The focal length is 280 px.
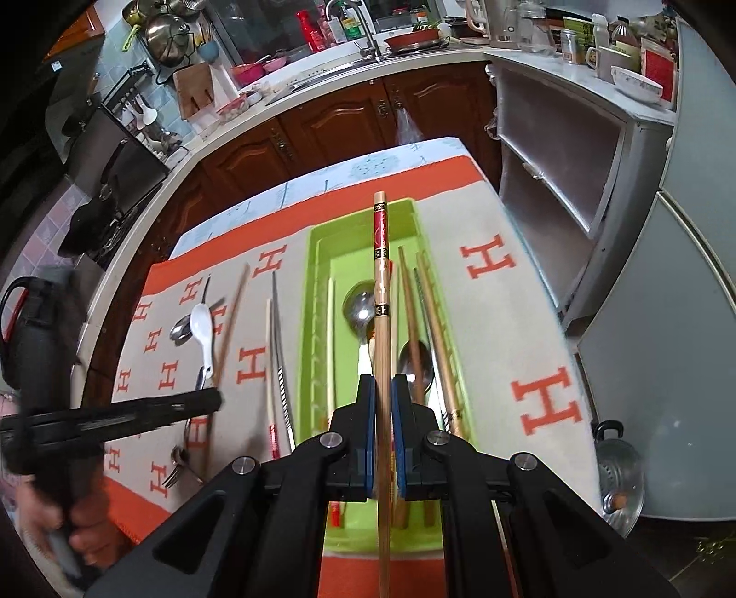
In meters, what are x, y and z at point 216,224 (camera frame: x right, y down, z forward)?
(-0.350, -0.194, 0.507)

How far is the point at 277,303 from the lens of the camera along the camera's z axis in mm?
312

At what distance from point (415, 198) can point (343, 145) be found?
0.706 metres

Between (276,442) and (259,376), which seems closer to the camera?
(276,442)

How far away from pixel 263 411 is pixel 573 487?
272mm

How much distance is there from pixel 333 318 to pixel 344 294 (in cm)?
3.0

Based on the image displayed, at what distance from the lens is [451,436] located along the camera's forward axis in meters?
0.077

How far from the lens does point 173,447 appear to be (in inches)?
9.78

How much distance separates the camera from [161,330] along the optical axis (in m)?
0.372

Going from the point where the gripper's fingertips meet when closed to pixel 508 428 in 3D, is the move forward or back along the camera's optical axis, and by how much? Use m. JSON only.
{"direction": "forward", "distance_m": 0.051}

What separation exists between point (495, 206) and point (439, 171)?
0.113 metres

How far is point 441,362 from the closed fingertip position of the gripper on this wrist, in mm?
97

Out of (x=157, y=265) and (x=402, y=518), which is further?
(x=157, y=265)

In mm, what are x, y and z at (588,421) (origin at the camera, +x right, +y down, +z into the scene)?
(153, 77, 155)

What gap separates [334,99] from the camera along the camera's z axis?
0.705m

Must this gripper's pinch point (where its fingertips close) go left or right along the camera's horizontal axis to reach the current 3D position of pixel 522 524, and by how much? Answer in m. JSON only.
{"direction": "right", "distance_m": 0.033}

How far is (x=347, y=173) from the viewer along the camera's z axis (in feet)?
1.444

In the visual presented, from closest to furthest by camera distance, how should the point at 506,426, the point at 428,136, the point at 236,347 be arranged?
1. the point at 506,426
2. the point at 236,347
3. the point at 428,136

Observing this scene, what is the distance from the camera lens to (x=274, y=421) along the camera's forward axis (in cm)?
23.5

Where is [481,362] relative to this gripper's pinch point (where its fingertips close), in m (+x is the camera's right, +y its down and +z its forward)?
(0.080, 0.001, 0.084)

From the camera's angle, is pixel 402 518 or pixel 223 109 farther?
pixel 223 109

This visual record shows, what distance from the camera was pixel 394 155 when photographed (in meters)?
0.432

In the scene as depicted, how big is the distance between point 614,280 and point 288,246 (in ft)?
2.484

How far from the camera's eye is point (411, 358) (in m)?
0.216

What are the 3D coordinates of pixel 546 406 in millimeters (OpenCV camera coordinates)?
(122, 67, 174)

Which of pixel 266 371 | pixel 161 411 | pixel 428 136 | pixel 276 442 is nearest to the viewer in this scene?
pixel 161 411

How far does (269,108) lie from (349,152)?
333 mm
